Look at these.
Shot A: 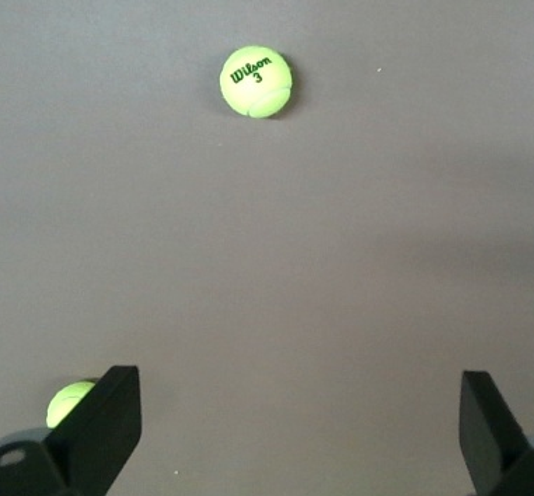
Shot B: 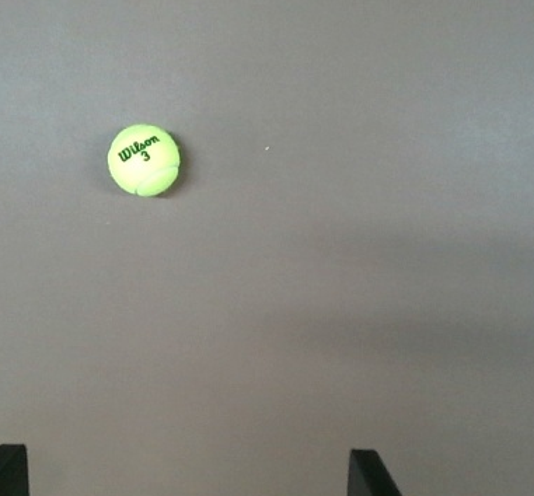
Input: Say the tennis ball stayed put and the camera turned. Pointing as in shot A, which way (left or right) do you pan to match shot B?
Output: right
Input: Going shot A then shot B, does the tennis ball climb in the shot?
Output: no
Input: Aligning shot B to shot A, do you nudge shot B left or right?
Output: right
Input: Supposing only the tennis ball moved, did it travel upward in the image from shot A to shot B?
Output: no
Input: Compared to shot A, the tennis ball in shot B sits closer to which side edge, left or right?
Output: left
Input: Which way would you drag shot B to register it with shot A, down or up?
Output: up
